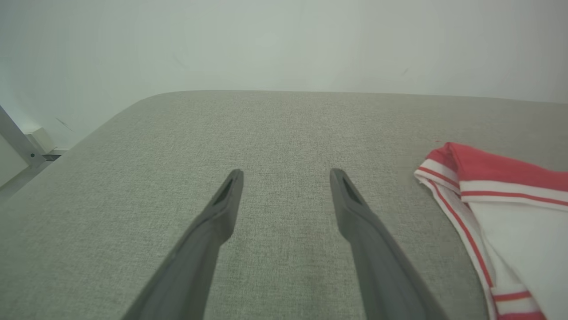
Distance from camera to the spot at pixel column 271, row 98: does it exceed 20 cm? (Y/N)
Y.
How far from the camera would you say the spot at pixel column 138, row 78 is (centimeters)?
Around 58.9 cm.
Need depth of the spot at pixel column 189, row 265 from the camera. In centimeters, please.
Around 6.3 cm.
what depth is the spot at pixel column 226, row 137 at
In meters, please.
Around 0.273 m.
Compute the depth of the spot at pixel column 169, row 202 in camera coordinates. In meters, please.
Around 0.199 m.
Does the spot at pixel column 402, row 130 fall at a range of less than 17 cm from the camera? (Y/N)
N.
